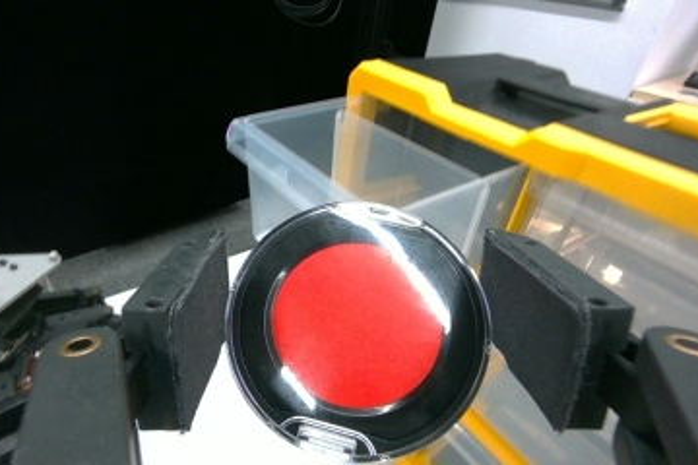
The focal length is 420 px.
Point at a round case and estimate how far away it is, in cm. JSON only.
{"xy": [359, 343], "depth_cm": 8.7}
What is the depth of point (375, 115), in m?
0.283
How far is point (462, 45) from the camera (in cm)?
145.3
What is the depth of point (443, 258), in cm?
8.7
